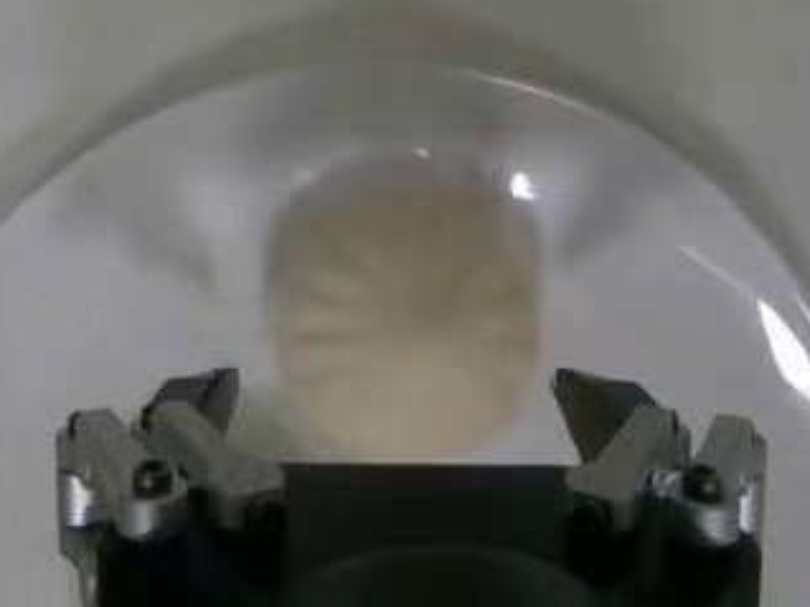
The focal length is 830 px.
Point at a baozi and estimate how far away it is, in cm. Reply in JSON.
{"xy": [402, 313], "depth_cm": 25.7}
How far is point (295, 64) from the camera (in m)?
0.267
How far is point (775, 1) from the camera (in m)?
0.290
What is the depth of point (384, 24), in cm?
27.1
